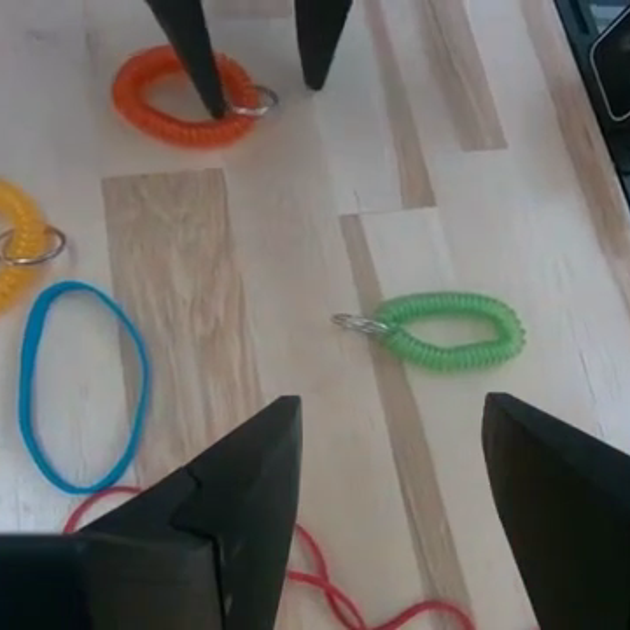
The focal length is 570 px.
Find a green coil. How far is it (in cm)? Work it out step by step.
Location: (478, 356)
Endpoints: (384, 332), (524, 332)
Apparent size = 524 - 384 = 140 px
Real size ≈ 5.7 cm
Depth = focal length × real size / apparent size = 570 × 5.7 / 140 = 23.2 cm
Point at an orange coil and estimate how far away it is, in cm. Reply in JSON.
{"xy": [153, 67], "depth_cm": 23.0}
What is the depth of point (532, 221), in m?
0.253
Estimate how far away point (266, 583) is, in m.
0.078
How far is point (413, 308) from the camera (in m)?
0.224
